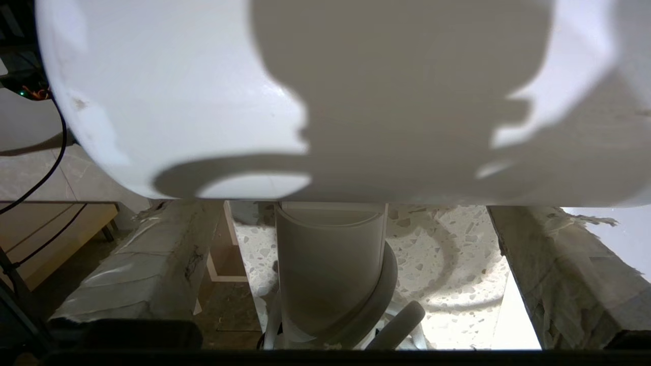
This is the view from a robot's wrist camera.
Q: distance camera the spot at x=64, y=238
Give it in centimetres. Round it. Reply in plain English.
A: The spot at x=64, y=238 is at a depth of 104 cm.
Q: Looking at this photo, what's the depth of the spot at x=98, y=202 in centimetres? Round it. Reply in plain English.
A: The spot at x=98, y=202 has a depth from the camera of 120 cm.
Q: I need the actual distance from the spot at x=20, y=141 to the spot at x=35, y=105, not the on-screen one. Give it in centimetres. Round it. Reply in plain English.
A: The 3D distance between the spot at x=20, y=141 and the spot at x=35, y=105 comes to 13 cm.
